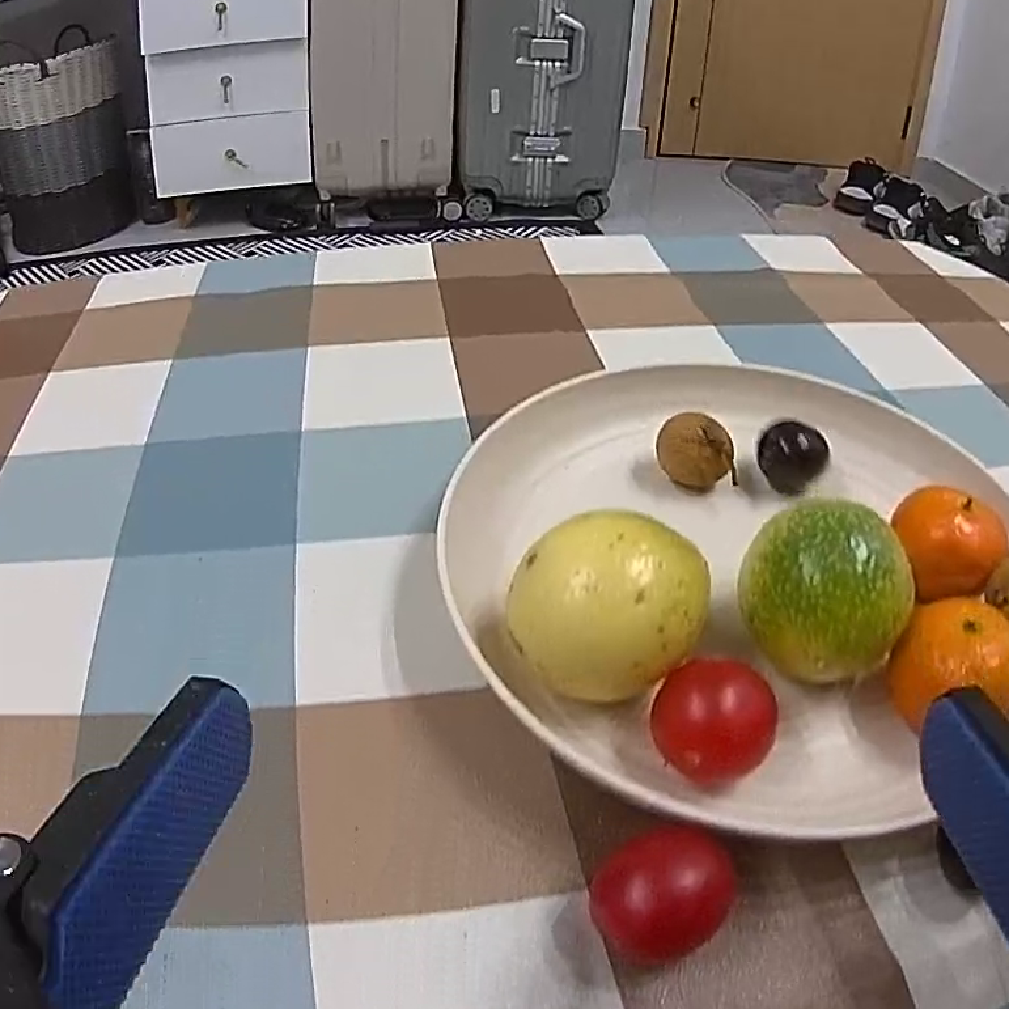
To back away from the green fruit at pixel (827, 573), should the gripper move toward the right or left side of the image? Answer: Left
Which side of the image, right or left, is farther from the green fruit at pixel (827, 573)? Answer: Left
